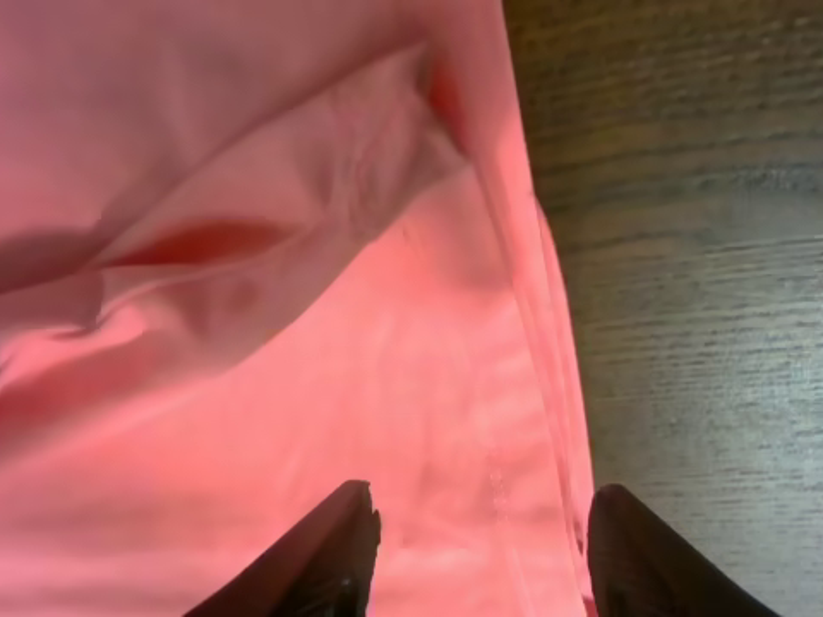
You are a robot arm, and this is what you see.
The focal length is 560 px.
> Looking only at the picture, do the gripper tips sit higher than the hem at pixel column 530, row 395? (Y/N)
N
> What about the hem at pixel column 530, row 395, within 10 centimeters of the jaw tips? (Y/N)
Y
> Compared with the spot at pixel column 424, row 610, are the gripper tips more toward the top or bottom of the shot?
top
